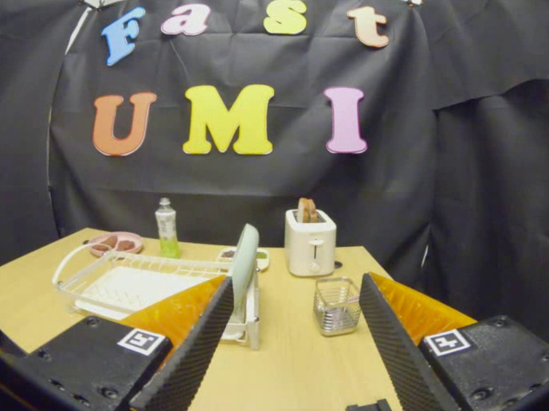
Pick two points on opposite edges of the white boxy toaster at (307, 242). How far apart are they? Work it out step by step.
True span ≈ 13.1 cm
Edges: (284, 242), (335, 242)
Span in the image = 335 - 284 = 51 px
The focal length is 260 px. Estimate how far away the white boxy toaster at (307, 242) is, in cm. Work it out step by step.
Depth = focal length * true span / span in the image = 260 * 13.1 / 51 = 66.8 cm
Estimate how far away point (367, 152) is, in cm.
102.9
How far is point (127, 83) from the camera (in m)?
0.863
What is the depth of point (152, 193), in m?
0.908
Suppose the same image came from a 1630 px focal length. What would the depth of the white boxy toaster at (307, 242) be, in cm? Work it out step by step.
Depth = focal length * true span / span in the image = 1630 * 13.1 / 51 = 418.7 cm
